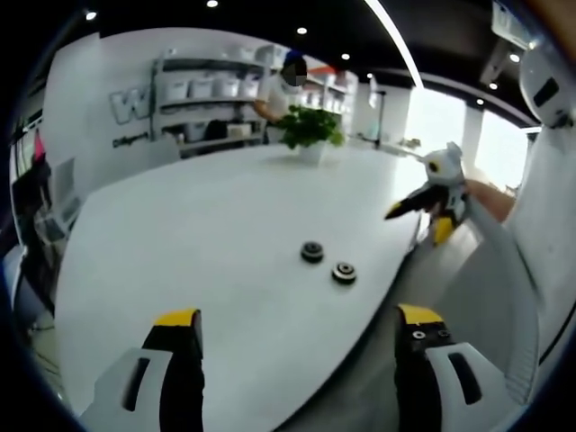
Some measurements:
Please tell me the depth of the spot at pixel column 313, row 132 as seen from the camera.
84.6 cm.
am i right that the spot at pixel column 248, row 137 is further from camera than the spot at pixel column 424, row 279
Yes.
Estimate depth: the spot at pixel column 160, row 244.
33.5 cm.
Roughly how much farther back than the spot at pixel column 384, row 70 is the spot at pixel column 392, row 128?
91.2 cm.
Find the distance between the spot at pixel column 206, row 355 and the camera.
17.0 cm.
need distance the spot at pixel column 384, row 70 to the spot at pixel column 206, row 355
541.5 cm.
